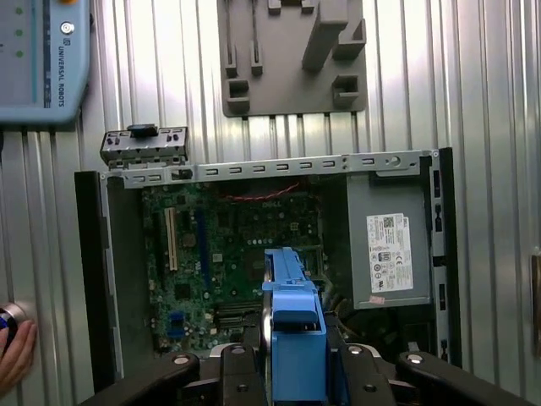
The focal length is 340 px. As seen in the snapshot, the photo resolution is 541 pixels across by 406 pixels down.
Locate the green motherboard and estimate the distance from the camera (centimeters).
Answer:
(229, 255), 46.9 centimeters

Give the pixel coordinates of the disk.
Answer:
[296, 325]

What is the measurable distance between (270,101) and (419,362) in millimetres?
427

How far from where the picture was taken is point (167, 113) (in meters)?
0.479

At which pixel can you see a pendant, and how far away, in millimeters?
(42,59), 441 millimeters

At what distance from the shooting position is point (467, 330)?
50.1 cm

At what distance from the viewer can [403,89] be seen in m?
0.487

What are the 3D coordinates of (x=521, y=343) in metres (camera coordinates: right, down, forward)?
(0.382, 0.208, 0.502)

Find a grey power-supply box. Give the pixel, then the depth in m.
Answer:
(389,255), 0.333 m

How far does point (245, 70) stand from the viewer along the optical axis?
1.551ft

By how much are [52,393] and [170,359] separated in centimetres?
53.1

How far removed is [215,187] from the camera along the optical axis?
46.5 cm

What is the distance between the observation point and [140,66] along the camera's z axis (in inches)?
18.74

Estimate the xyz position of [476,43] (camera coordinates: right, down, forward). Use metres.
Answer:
(0.305, -0.242, 0.489)

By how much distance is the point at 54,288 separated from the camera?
1.585ft

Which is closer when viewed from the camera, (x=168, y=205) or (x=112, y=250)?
(x=112, y=250)

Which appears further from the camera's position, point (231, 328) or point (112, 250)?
point (231, 328)

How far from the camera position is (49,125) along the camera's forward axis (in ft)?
1.554

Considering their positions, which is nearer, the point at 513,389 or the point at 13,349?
the point at 13,349

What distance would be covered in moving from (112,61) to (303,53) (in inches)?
10.77

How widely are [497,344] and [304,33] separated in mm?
544
